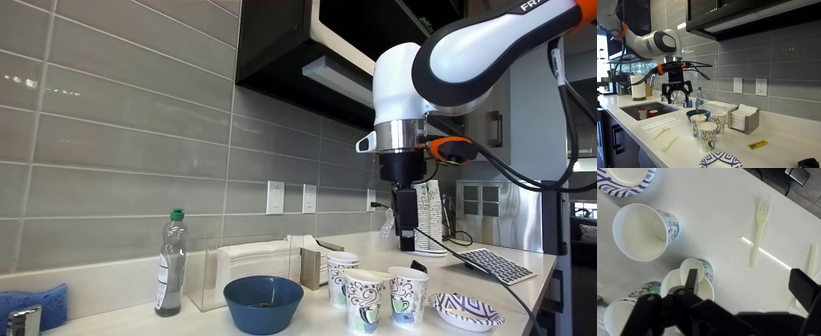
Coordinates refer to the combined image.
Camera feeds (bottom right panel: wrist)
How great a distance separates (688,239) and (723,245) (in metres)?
0.078

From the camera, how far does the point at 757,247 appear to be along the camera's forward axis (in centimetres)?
35.4

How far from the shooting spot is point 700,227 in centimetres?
36.3

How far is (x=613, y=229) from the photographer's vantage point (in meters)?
0.261

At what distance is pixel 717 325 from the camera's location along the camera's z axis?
0.079 meters

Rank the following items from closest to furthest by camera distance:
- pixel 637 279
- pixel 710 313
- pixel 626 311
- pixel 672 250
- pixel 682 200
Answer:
pixel 710 313 → pixel 626 311 → pixel 682 200 → pixel 672 250 → pixel 637 279

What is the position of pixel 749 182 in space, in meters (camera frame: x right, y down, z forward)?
(0.078, -0.133, 0.328)

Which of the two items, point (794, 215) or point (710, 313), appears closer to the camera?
point (710, 313)

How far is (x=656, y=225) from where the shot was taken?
1.187 ft

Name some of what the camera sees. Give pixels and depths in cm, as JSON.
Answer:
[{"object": "patterned plate", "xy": [618, 192], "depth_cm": 32.6}, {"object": "pale fork", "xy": [759, 229], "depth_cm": 34.5}, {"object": "pale plastic spoon", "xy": [686, 264], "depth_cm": 25.3}]

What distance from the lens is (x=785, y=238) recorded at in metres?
0.344

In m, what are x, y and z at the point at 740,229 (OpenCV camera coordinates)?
(0.064, -0.047, 0.352)

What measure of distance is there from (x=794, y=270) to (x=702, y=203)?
0.247 meters

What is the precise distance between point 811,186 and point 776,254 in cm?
89.1

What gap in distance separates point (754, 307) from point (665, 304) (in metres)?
0.321

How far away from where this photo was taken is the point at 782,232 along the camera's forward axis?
1.119 feet

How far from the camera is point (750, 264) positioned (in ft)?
1.200
